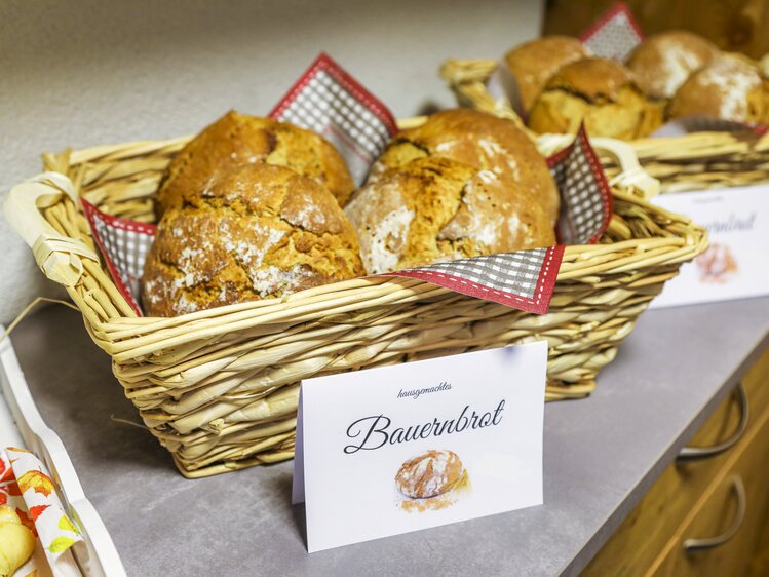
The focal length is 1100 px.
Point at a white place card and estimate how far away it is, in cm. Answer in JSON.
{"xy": [420, 444], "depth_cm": 62.9}
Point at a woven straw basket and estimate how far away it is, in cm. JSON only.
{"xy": [329, 323], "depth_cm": 61.5}
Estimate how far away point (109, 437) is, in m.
0.708
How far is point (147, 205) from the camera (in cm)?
81.9
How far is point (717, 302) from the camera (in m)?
0.911
